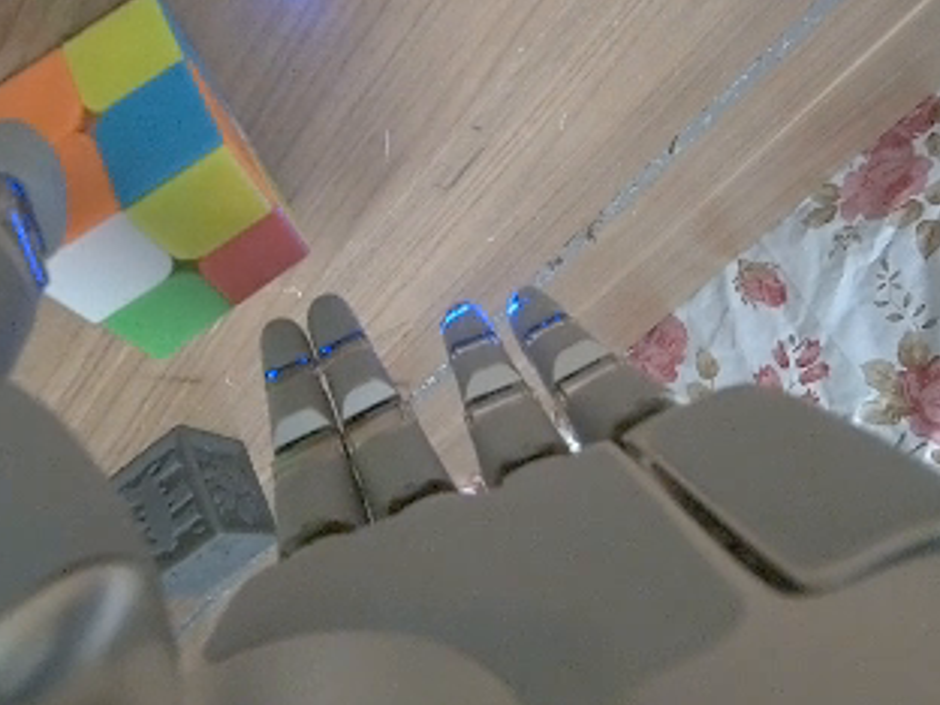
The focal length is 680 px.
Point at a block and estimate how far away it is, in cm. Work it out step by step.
Position in the image: (251, 260)
Opposite edges: (212, 285), (293, 232)
Apparent span = √((293 - 212)² + (285 - 232)²) = 97 px
Actual span ≈ 2.3 cm
Distance from the camera = focal length · actual span / apparent span = 680 · 2.3 / 97 = 16.1 cm
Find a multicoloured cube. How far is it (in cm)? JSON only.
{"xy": [185, 236], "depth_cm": 14.6}
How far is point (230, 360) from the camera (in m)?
0.292
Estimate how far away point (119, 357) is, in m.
0.252
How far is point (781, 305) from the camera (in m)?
0.537
